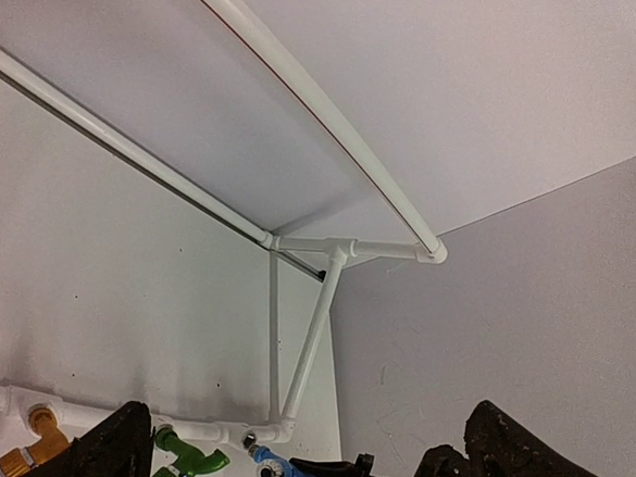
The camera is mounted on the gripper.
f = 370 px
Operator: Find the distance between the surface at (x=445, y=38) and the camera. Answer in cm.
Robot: 44.5 cm.
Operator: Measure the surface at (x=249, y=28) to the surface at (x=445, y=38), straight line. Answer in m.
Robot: They're about 0.327 m apart.
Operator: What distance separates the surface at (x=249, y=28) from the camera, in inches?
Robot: 9.7 in, roughly.
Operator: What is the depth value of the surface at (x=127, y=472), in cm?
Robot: It's roughly 7.6 cm from the lens.
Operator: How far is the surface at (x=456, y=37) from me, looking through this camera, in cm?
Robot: Roughly 44.3 cm.
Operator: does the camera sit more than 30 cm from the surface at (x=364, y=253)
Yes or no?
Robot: Yes
